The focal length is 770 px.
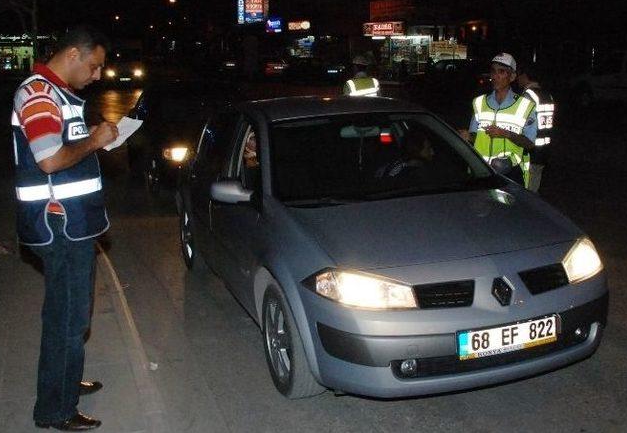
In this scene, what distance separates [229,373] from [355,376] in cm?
120

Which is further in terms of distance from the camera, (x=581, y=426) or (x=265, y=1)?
(x=265, y=1)

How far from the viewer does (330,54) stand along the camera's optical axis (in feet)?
176

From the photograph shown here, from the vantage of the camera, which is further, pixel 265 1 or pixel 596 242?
pixel 265 1

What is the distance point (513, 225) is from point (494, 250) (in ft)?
1.23

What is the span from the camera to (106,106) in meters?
29.3

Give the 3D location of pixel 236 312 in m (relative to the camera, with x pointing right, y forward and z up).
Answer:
(-0.59, 5.85, -0.73)

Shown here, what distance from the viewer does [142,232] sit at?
27.9ft

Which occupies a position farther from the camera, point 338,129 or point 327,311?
point 338,129

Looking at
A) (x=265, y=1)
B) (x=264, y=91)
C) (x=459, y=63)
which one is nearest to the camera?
(x=459, y=63)

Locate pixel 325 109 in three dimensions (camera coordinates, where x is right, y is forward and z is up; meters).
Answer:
(0.08, 5.22, 0.73)

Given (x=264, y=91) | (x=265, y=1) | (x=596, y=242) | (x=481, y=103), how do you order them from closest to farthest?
(x=481, y=103) → (x=596, y=242) → (x=264, y=91) → (x=265, y=1)

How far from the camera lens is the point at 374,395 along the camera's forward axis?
3.73 m

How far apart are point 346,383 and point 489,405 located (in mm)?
889

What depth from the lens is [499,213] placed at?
4358 millimetres

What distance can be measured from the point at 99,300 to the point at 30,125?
2.85 m

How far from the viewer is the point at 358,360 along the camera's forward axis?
12.1ft

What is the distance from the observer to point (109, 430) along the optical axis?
384 centimetres

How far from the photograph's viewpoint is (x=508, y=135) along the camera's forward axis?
579cm

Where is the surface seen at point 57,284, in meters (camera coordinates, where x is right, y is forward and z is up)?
(-1.17, 3.50, -0.31)

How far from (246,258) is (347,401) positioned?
1.06 metres

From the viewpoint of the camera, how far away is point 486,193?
4709 mm

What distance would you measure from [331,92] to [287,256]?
102 feet
